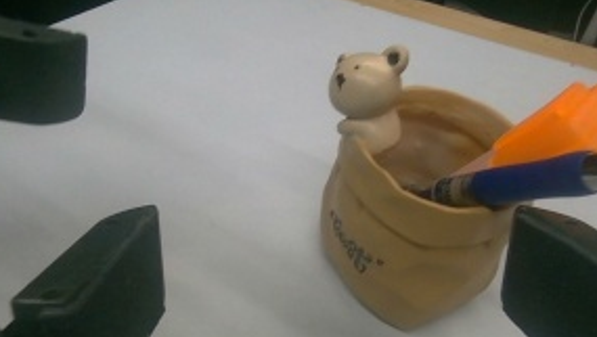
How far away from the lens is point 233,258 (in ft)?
0.740

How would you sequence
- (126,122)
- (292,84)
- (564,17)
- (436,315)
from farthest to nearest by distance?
(564,17) → (292,84) → (126,122) → (436,315)

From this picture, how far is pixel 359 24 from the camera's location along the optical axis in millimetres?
445

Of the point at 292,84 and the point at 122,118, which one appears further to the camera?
the point at 292,84

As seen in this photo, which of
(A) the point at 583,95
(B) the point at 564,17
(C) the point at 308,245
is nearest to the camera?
(A) the point at 583,95

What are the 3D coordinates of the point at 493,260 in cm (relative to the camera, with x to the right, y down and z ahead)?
(7.6, 3.6, 17.8)

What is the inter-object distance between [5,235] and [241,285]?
129 millimetres

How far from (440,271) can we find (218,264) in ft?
0.352

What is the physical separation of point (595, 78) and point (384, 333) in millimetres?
306

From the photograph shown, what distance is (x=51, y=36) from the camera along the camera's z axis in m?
0.105

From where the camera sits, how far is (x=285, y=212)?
25.2 cm

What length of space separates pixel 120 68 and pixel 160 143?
10.9 centimetres

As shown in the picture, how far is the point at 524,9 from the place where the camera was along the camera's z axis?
5.746 feet

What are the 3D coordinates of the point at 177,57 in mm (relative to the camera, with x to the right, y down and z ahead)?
(-102, -92, 383)

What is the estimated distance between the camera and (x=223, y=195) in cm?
26.0

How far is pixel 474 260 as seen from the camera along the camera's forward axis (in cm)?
16.8

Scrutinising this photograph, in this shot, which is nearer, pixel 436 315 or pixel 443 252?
pixel 443 252

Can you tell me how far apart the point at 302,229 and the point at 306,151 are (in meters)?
0.066

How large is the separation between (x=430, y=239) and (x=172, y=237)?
0.446 ft

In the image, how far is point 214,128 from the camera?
0.309 metres

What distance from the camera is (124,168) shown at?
274 mm

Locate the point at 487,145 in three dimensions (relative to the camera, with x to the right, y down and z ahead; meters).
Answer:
(0.080, -0.010, 0.197)

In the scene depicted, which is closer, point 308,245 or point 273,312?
point 273,312
